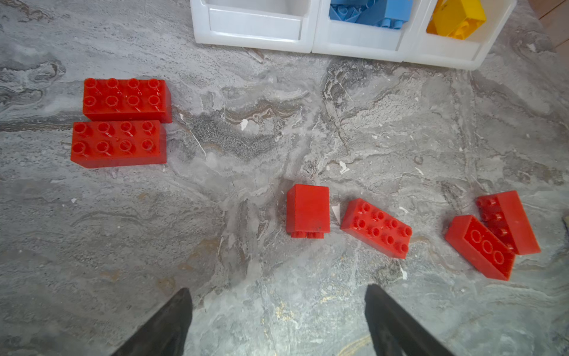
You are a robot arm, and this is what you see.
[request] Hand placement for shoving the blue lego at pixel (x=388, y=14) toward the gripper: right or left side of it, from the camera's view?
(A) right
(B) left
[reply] A
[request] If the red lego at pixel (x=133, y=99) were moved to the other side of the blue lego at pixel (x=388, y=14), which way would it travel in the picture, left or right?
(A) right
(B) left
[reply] A
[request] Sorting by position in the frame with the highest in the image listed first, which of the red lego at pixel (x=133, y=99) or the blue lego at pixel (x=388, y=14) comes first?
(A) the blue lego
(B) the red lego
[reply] A
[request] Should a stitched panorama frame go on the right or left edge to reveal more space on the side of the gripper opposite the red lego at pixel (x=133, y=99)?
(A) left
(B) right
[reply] B
